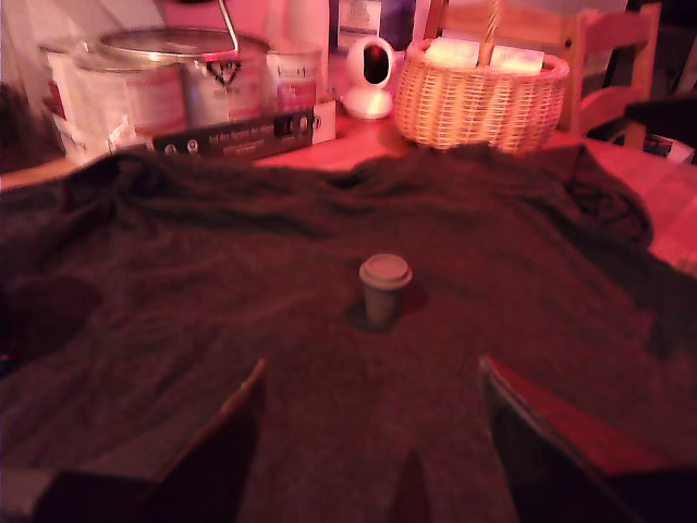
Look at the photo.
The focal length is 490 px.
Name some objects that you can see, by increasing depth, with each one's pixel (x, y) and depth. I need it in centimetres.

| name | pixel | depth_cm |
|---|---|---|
| dark cloth | [142, 292] | 35.4 |
| paint can | [125, 100] | 48.0 |
| paint can | [61, 71] | 52.3 |
| paint can | [221, 84] | 54.4 |
| paint can | [293, 68] | 60.2 |
| cardboard box | [270, 134] | 61.2 |
| wicker basket | [438, 106] | 62.8 |
| white security camera | [370, 60] | 76.9 |
| wooden chair | [583, 34] | 78.9 |

